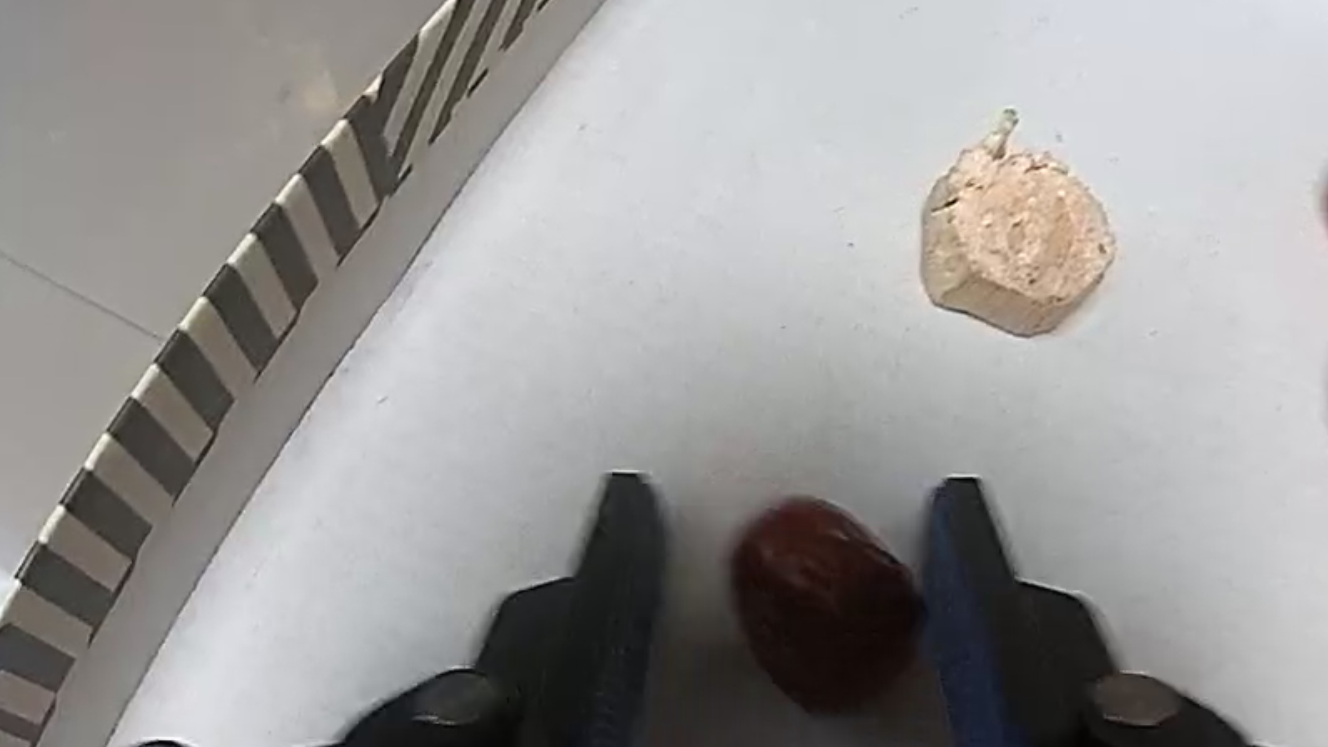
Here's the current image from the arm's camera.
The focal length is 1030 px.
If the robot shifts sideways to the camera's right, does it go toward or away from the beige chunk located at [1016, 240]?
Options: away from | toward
toward
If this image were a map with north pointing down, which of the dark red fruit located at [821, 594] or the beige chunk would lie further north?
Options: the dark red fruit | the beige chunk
the dark red fruit
